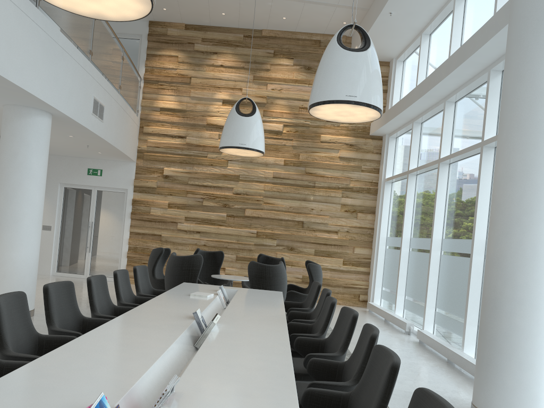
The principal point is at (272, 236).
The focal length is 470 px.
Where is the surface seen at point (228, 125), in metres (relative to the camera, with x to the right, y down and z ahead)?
(-0.81, -2.05, 8.72)

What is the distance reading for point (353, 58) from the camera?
17.1 ft

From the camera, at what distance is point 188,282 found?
7.58 meters

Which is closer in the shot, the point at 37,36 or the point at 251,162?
the point at 37,36

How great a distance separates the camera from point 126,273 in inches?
235

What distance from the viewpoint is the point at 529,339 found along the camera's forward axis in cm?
427

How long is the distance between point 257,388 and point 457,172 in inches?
256

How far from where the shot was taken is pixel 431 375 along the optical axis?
595 cm

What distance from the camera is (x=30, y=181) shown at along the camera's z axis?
690cm

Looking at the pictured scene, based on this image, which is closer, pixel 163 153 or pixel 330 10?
pixel 330 10

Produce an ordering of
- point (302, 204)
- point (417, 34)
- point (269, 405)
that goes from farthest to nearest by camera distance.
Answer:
point (302, 204) > point (417, 34) > point (269, 405)

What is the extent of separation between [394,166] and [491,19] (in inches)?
215

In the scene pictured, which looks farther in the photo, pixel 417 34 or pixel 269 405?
pixel 417 34

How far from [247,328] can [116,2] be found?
8.96 ft

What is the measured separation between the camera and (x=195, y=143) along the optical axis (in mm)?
11892

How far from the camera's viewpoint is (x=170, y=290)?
6.06 metres

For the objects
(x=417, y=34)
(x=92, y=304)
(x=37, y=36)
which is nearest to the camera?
(x=92, y=304)

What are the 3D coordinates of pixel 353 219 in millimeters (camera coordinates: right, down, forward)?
(2023, -437, 11764)

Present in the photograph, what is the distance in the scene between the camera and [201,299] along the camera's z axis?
5544 millimetres

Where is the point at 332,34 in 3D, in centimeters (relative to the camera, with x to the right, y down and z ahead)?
(150, -503, 1174)

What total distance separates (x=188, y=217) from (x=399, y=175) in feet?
17.2

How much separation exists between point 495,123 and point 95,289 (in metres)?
5.74

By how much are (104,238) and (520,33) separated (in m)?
10.4
